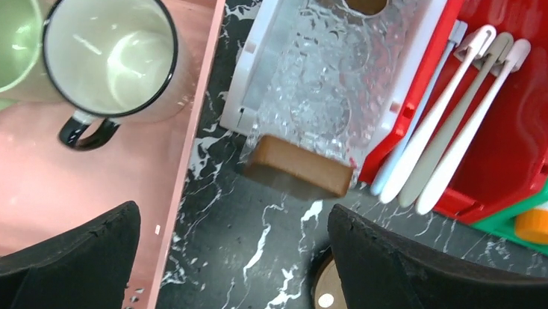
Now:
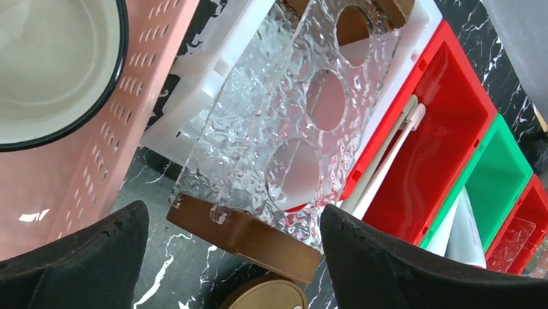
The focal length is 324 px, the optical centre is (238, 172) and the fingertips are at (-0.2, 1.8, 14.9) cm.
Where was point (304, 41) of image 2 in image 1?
[309, 9]
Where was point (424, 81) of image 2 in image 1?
[514, 14]
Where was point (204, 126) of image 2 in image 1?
[259, 100]
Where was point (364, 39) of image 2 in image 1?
out of view
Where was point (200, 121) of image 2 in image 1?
[255, 97]
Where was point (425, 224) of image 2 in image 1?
[544, 164]
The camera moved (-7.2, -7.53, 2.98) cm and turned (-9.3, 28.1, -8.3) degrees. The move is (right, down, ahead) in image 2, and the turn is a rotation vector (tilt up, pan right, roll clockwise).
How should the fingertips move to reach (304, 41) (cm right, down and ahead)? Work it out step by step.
In image 1: (309, 9)
Lens distortion: small
With the camera's turn undone = (309, 9) rotated by (9.3, -28.1, 8.3) degrees = (176, -62)
Shift in x = 176 - 304 = -128 px
Pixels from centre = 176 - 238 = -62 px
Depth = (focal length * move right - pixels from centre * move ahead) / shift = (324 * (-7.2) - (-62) * 2.98) / (-128) = (-2332.8 - (-184.76)) / (-128) = -2148.04 / (-128) = 16.8 cm
Right of the camera = (x - centre x) * depth / focal length = (304 - 238) * 16.8 / 324 = 3.4 cm
Down from the camera = (y - centre y) * depth / focal length = (41 - 172) * 16.8 / 324 = -6.8 cm
From the fingertips = (right, down, depth) - fingertips = (3.4, -6.8, 16.8) - (-0.2, 1.8, 14.9) = (3.6, -8.6, 1.9) cm
If I closed now, would that point be between the fingertips? no
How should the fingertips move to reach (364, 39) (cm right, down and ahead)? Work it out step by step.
In image 1: out of view, so can't triangulate
Depth by eye: about 19.9 cm
Right of the camera: about 7.9 cm
Down from the camera: about -8.2 cm
From the fingertips = (right, down, depth) - fingertips = (7.9, -8.2, 19.9) - (-0.2, 1.8, 14.9) = (8.1, -10.0, 5.0) cm
If I closed now, would that point be between the fingertips? no
